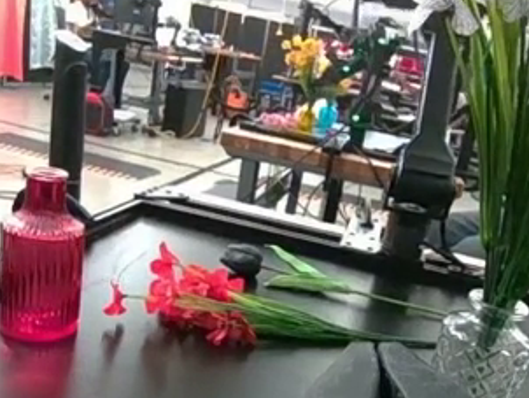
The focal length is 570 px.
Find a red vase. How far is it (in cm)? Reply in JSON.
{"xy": [39, 230], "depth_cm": 40.9}
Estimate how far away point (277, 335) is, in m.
0.523
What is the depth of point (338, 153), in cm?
177.3
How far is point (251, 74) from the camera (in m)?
5.208
